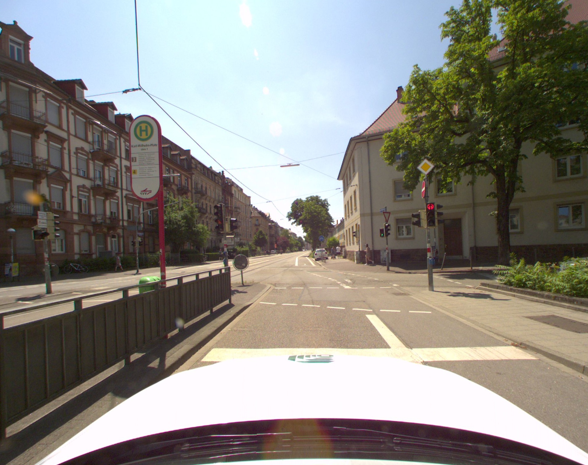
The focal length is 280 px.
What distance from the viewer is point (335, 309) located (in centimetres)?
698

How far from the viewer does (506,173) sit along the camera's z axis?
15.5 metres

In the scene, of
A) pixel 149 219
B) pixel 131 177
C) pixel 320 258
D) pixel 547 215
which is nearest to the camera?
pixel 131 177

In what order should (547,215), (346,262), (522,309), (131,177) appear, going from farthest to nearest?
1. (346,262)
2. (547,215)
3. (522,309)
4. (131,177)

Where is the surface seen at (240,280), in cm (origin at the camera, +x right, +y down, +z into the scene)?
(-270, 244, 1432)

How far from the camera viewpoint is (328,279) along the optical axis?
1370cm

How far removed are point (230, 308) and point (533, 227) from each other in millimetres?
19951

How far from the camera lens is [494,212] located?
51.1ft

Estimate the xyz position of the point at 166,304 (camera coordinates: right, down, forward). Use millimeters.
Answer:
(-2043, 1149, 4537)

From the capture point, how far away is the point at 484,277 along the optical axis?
1179 centimetres

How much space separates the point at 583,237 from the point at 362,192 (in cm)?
1408

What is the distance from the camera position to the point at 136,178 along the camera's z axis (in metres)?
4.81

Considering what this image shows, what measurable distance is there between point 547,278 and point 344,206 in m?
28.3

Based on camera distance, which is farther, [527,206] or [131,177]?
[527,206]

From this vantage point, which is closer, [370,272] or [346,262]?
[370,272]

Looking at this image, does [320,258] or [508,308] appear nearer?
[508,308]

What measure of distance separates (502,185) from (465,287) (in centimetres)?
908

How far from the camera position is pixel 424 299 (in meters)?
7.93

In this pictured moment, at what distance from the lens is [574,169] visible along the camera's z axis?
16504 mm

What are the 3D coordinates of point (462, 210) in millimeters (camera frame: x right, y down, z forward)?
(12199, -1525, 19653)

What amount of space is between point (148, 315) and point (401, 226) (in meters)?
20.9

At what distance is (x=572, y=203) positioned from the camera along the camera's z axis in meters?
16.2

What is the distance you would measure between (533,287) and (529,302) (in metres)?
1.07
